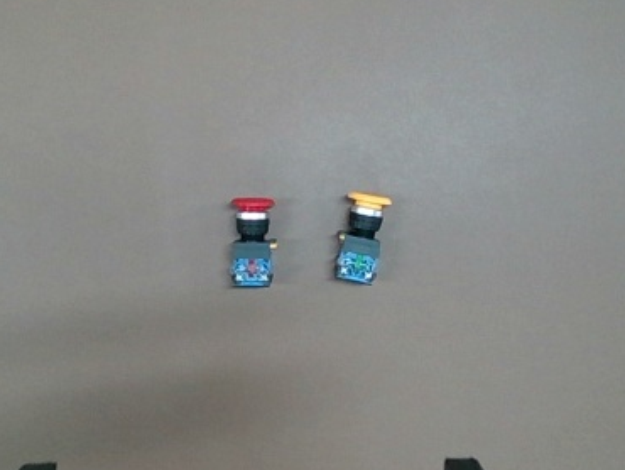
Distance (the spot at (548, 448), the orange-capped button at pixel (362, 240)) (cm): 27
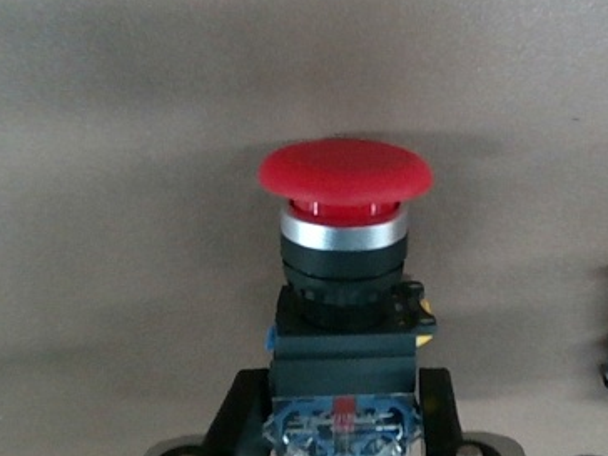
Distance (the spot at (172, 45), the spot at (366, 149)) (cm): 5
